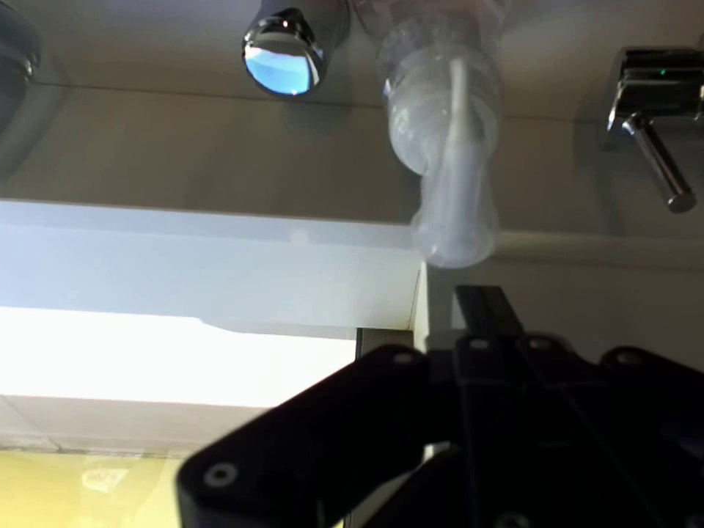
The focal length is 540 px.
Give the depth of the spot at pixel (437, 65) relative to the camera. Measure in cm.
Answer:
Looks like 20.1 centimetres.
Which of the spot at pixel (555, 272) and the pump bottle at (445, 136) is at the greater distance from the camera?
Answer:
The spot at pixel (555, 272) is deeper.
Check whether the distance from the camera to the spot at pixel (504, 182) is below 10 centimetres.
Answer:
Nope
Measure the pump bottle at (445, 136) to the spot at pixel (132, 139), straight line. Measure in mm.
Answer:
205 millimetres
